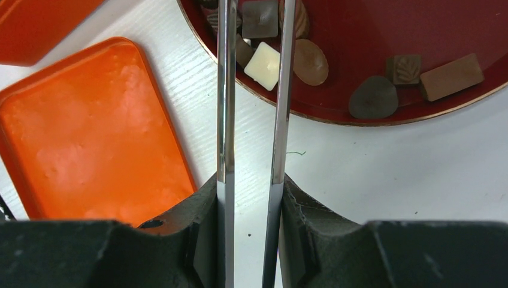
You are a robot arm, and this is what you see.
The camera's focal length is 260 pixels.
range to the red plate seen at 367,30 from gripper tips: 15 cm
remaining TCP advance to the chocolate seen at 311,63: 9 cm
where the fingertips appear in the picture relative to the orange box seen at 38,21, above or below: below
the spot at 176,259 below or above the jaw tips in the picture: below
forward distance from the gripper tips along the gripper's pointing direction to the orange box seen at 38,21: 12 cm
